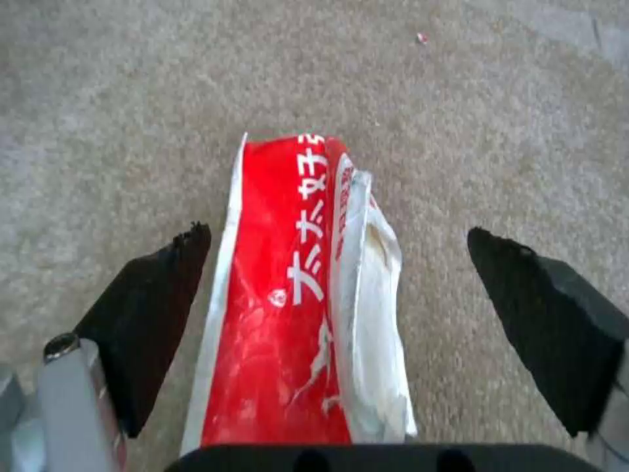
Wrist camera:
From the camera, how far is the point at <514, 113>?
About 26.0 centimeters.

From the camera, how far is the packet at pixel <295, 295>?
About 15.1 centimeters.

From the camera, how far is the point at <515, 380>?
About 17.0 centimeters.

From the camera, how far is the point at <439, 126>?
About 24.3 centimeters.

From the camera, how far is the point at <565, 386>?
About 7.9 centimeters.

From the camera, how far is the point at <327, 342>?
About 14.2 centimeters.

